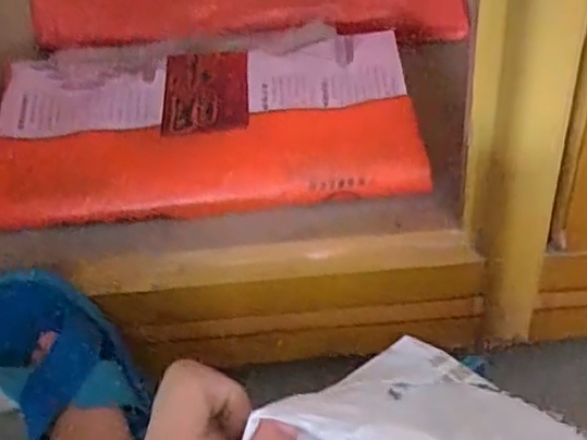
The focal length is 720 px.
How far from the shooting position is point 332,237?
0.50m

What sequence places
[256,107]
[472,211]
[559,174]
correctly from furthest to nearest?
[256,107] → [472,211] → [559,174]

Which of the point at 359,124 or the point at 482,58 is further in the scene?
the point at 359,124

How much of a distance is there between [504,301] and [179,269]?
22.8 cm

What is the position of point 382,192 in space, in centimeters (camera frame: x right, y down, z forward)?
(6.2, -1.9, 49.5)

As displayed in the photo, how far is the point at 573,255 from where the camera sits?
482 mm

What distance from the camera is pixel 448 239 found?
0.49 m

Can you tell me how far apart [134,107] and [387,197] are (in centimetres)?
19.7

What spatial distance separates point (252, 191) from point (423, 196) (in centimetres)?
11.9

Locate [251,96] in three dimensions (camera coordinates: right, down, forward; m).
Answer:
(-0.031, -0.090, 0.525)

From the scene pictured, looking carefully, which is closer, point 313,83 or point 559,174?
point 559,174

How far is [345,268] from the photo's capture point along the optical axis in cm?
49.9

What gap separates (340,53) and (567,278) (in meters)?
0.24

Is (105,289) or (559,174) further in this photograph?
(105,289)

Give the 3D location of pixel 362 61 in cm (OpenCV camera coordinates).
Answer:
(5.2, -12.0, 53.9)

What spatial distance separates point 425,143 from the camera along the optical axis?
0.50 meters

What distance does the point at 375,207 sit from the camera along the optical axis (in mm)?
495

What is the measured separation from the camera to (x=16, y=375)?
1.611ft

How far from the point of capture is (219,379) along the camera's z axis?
0.24m

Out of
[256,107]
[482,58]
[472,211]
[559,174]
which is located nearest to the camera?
[482,58]

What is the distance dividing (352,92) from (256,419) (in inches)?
13.30

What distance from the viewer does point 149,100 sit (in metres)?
0.54

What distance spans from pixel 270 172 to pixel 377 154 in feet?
0.25
